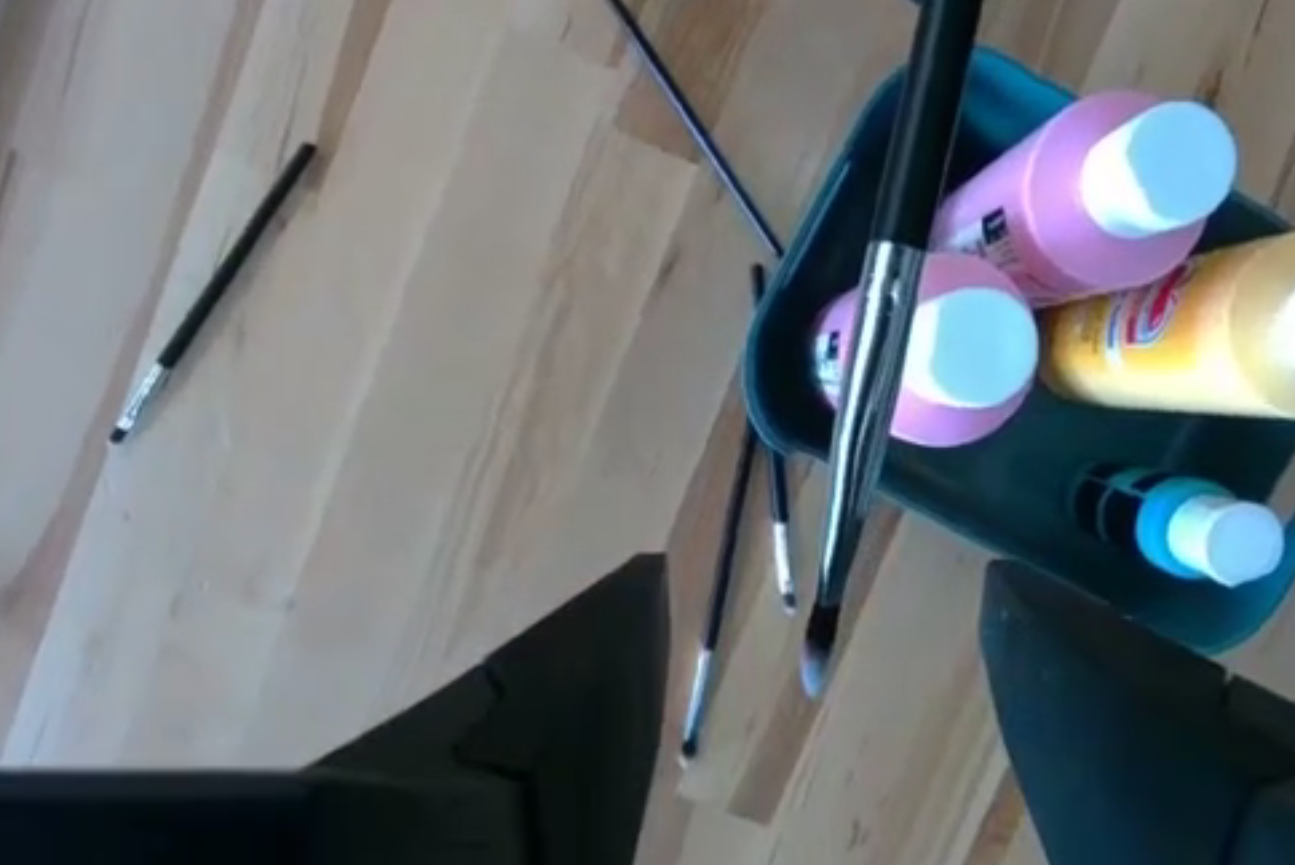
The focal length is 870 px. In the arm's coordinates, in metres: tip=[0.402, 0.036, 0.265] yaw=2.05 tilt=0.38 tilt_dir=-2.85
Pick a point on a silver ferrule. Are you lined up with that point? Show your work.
Silver ferrule: pixel (892, 258)
Going straight down, the gripper lands at: (735, 522)
Error right in the picture ~ 0.004 m
Error up in the picture ~ 0.040 m
Picture right, in the arm's axes = (cos(yaw), sin(yaw)) = (cos(2.05), sin(2.05)) = (-0.461, 0.887)
Picture up, in the arm's axes = (-sin(yaw), cos(yaw)) = (-0.887, -0.461)
Move = error right * picture right + error up * picture up = 0.004 * (-0.461, 0.887) + 0.040 * (-0.887, -0.461) = (-0.037, -0.015) m
Target = tip + move = (0.402, 0.036) + (-0.037, -0.015) = (0.365, 0.021) m
Distance to move = sqrt((-0.037)**2 + (-0.015)**2) = 0.040 m
Lined up (within 0.02 m)? 0.040 >= 0.02, so no
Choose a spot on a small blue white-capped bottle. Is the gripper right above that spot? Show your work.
Small blue white-capped bottle: pixel (1159, 512)
Going straight down, the gripper lands at: (735, 522)
Error right in the picture ~ 0.141 m
Error up in the picture ~ 0.005 m
Picture right, in the arm's axes = (cos(yaw), sin(yaw)) = (cos(2.05), sin(2.05)) = (-0.461, 0.887)
Picture up, in the arm's axes = (-sin(yaw), cos(yaw)) = (-0.887, -0.461)
Move = error right * picture right + error up * picture up = 0.141 * (-0.461, 0.887) + 0.005 * (-0.887, -0.461) = (-0.069, 0.123) m
Target = tip + move = (0.402, 0.036) + (-0.069, 0.123) = (0.333, 0.159) m
Distance to move = sqrt((-0.069)**2 + 0.123**2) = 0.141 m
Lined up (within 0.02 m)? 0.141 >= 0.02, so no
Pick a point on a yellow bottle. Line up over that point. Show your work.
Yellow bottle: pixel (1266, 336)
Going straight down, the gripper lands at: (735, 522)
Error right in the picture ~ 0.129 m
Error up in the picture ~ 0.053 m
Picture right, in the arm's axes = (cos(yaw), sin(yaw)) = (cos(2.05), sin(2.05)) = (-0.461, 0.887)
Picture up, in the arm's axes = (-sin(yaw), cos(yaw)) = (-0.887, -0.461)
Move = error right * picture right + error up * picture up = 0.129 * (-0.461, 0.887) + 0.053 * (-0.887, -0.461) = (-0.106, 0.090) m
Target = tip + move = (0.402, 0.036) + (-0.106, 0.090) = (0.296, 0.126) m
Distance to move = sqrt((-0.106)**2 + 0.090**2) = 0.139 m
Lined up before the move (within 0.02 m)? 0.139 >= 0.02, so no
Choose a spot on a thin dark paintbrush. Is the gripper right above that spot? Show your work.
Thin dark paintbrush: pixel (148, 386)
Going straight down, the gripper lands at: (735, 522)
Error right in the picture ~ -0.233 m
Error up in the picture ~ 0.056 m
Picture right, in the arm's axes = (cos(yaw), sin(yaw)) = (cos(2.05), sin(2.05)) = (-0.461, 0.887)
Picture up, in the arm's axes = (-sin(yaw), cos(yaw)) = (-0.887, -0.461)
Move = error right * picture right + error up * picture up = -0.233 * (-0.461, 0.887) + 0.056 * (-0.887, -0.461) = (0.058, -0.232) m
Target = tip + move = (0.402, 0.036) + (0.058, -0.232) = (0.460, -0.196) m
Distance to move = sqrt(0.058**2 + (-0.232)**2) = 0.239 m
Lined up (within 0.02 m)? 0.239 >= 0.02, so no
